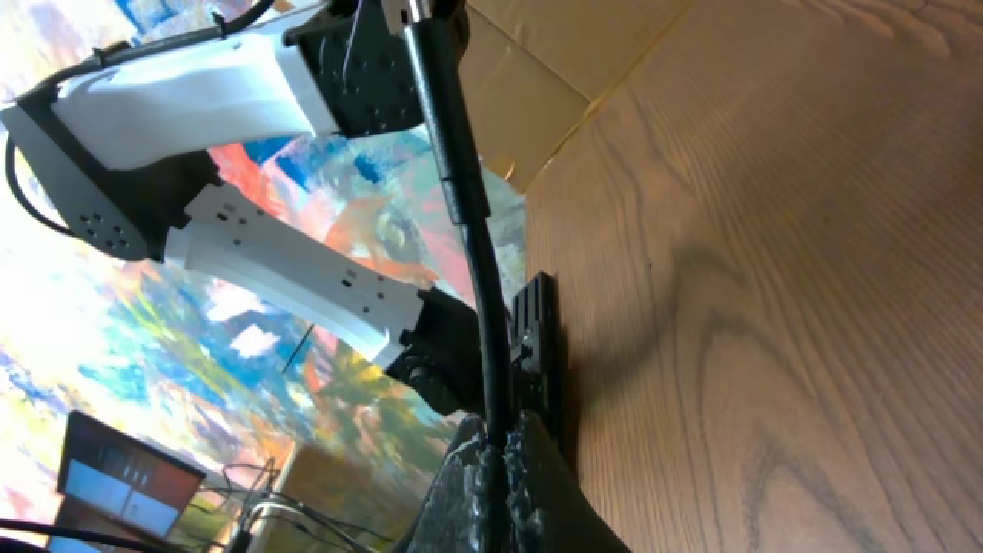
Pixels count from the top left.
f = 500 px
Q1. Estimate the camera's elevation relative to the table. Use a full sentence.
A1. The camera is 267 millimetres above the table.

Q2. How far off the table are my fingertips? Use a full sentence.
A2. The fingertips are 221 millimetres off the table.

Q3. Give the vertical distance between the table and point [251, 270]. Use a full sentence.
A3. Measured up from the table, point [251, 270] is at 300 millimetres.

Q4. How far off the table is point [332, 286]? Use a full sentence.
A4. Relative to the table, the height of point [332, 286] is 243 millimetres.

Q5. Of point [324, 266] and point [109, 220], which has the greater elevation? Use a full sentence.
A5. The one that's higher is point [109, 220].

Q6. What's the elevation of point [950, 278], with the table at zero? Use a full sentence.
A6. Relative to the table, the height of point [950, 278] is 0 millimetres.

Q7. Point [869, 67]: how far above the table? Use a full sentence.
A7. Point [869, 67] is 0 millimetres above the table.

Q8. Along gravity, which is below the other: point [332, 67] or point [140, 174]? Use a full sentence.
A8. Of point [332, 67] and point [140, 174], point [332, 67] is lower.

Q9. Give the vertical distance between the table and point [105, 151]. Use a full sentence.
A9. Point [105, 151] is 412 millimetres above the table.

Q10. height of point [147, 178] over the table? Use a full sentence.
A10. Measured up from the table, point [147, 178] is at 388 millimetres.

